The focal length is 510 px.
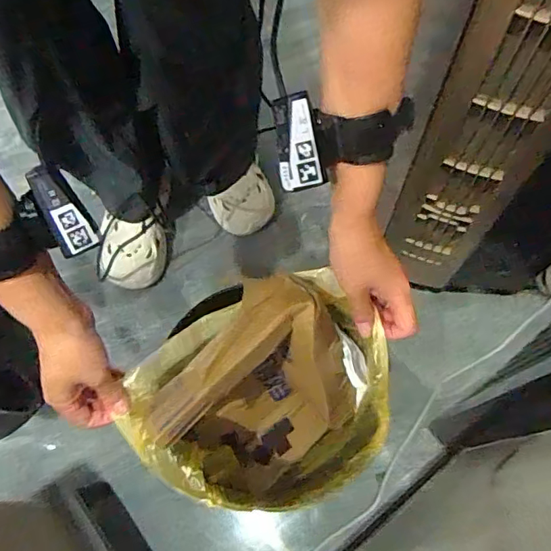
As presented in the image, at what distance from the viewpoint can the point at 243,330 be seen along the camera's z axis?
1.490ft

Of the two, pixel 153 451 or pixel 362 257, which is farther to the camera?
pixel 153 451

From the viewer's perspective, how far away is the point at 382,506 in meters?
0.704

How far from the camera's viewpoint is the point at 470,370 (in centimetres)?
80.6

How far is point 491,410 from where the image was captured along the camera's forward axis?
746mm

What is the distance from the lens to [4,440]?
2.555ft

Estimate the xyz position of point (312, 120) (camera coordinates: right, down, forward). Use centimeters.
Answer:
(2.9, -11.4, 38.5)

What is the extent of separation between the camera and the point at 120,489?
0.742 meters

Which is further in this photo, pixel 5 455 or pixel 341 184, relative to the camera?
pixel 5 455

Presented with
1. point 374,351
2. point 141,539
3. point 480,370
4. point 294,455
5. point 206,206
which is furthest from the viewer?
point 206,206

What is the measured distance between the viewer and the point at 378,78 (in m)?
0.362

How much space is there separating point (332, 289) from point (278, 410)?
18.5 centimetres

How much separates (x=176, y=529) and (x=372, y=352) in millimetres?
465

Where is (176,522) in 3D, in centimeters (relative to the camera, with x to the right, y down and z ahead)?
(-14.5, 37.2, 73.6)

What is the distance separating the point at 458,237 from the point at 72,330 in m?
0.487

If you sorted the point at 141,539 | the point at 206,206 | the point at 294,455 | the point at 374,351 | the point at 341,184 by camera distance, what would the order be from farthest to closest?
the point at 206,206, the point at 141,539, the point at 294,455, the point at 374,351, the point at 341,184

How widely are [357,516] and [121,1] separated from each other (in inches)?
27.92

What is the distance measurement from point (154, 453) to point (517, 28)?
480 mm

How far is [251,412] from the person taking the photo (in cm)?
58.8

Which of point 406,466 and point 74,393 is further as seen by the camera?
point 406,466

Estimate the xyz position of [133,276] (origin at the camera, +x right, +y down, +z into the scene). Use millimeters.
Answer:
(-230, 7, 837)

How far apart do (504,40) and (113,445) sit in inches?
28.55

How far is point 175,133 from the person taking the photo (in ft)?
2.420
